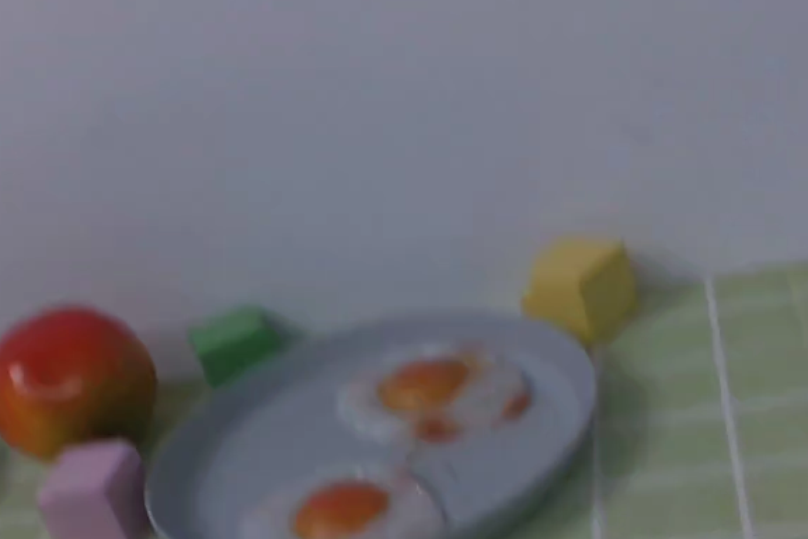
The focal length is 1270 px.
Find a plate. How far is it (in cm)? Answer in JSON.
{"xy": [279, 435], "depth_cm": 55.9}
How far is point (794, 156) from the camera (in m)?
0.530
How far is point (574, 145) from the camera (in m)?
0.545
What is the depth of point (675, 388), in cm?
49.9
